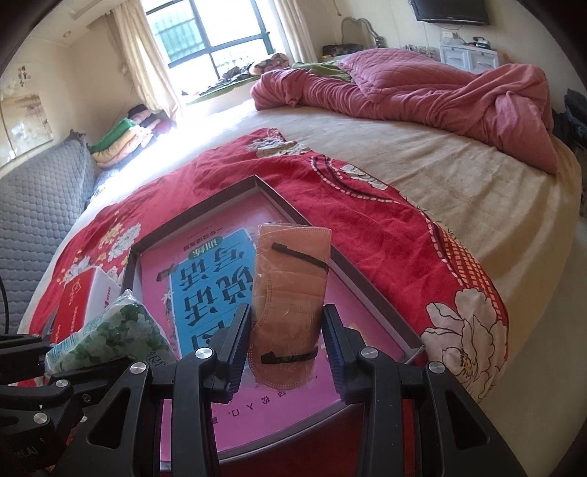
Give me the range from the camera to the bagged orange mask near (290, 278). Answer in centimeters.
11.6 centimetres
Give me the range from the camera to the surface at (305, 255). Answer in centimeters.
12.2 centimetres
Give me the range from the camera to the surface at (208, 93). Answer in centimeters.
214.2 centimetres
